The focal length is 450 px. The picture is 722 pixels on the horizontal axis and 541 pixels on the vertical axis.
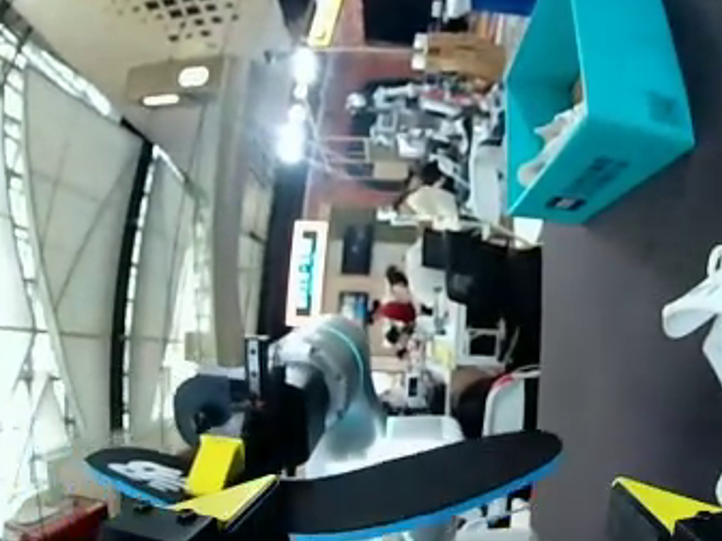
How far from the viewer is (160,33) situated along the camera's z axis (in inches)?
228.02

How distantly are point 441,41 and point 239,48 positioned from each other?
3.025m

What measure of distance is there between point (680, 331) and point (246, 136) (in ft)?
23.065

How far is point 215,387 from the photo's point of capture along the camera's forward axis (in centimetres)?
32.3

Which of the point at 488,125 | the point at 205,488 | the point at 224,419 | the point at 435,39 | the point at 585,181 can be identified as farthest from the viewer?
the point at 435,39

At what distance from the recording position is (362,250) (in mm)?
7101

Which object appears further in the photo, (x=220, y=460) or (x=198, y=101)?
(x=198, y=101)

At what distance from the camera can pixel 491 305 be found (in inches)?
71.22

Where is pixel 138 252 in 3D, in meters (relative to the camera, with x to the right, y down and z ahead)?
(-3.269, -0.338, 6.060)

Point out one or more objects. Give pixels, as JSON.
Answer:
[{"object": "insole", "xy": [417, 486]}]

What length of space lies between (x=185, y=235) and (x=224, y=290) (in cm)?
108.1

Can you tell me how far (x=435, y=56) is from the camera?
504.0 cm

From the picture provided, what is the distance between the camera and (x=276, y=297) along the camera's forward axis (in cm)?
732.7

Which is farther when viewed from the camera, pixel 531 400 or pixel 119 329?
pixel 119 329

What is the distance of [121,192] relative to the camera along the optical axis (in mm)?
5870

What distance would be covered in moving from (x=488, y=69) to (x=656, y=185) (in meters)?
5.023

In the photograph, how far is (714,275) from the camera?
0.199 m

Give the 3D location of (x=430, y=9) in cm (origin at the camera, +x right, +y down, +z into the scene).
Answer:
(81.2, -375.7, 565.6)
